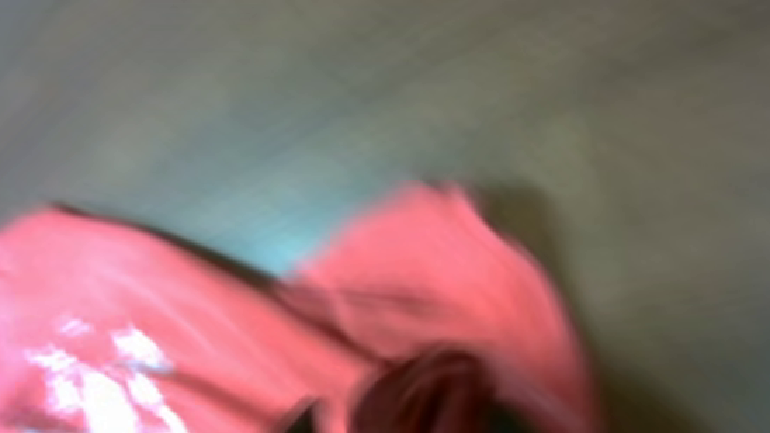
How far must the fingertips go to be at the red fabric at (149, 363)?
Approximately 308 millimetres.
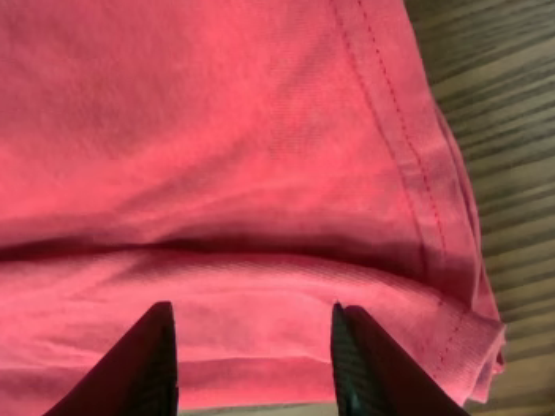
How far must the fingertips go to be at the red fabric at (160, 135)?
Approximately 71 millimetres.
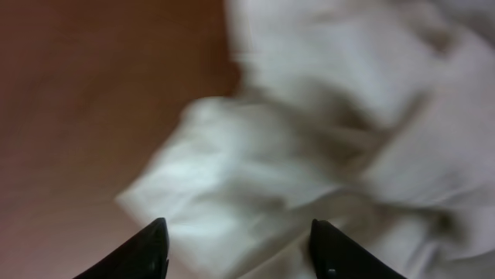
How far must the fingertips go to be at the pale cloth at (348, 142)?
Approximately 59 millimetres.
